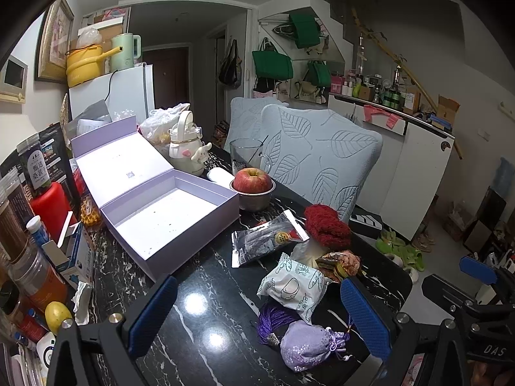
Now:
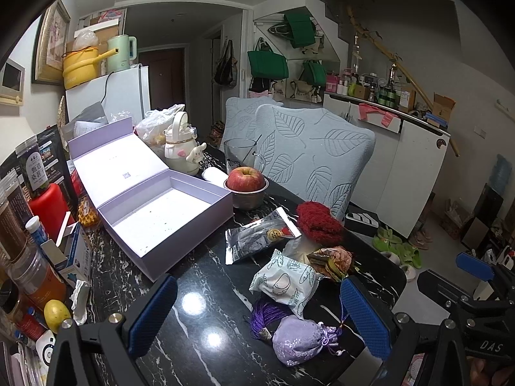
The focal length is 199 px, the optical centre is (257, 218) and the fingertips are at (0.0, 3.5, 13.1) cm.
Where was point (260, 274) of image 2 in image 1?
[268, 279]
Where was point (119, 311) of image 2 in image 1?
[120, 312]
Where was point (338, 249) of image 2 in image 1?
[346, 253]
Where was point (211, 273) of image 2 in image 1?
[217, 276]
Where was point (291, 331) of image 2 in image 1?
[299, 337]
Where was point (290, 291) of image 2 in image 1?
[298, 296]
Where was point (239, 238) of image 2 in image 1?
[246, 241]
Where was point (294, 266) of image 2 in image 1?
[303, 270]
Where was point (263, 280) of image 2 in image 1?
[271, 285]
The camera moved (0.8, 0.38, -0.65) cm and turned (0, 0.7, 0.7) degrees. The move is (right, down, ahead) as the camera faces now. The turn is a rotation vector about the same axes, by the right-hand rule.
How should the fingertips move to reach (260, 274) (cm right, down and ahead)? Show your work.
Same point in image 1: (268, 279)
Lens distortion: small
Corrected for the turn = (268, 279) rotated by (0, -0.7, -0.7) degrees = (266, 279)
Disparity in x = 266 - 260 = 6 px, too small to triangulate
Depth ≈ 25.3 cm
Right of the camera ≈ 0.4 cm
Down from the camera ≈ 7.4 cm
From the fingertips = (right, down, depth) - fingertips = (0.4, 7.4, 25.3) - (0.0, 3.5, 13.1) = (0.4, 3.9, 12.2) cm
Would closing now pinch that exact spot? no
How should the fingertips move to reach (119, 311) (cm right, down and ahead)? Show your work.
Same point in image 1: (120, 312)
Lens distortion: too large to triangulate
Depth ≈ 22.3 cm
Right of the camera ≈ -21.0 cm
Down from the camera ≈ 14.2 cm
From the fingertips = (right, down, depth) - fingertips = (-21.0, 14.2, 22.3) - (0.0, 3.5, 13.1) = (-21.0, 10.7, 9.2) cm
Would closing now pinch that exact spot? no
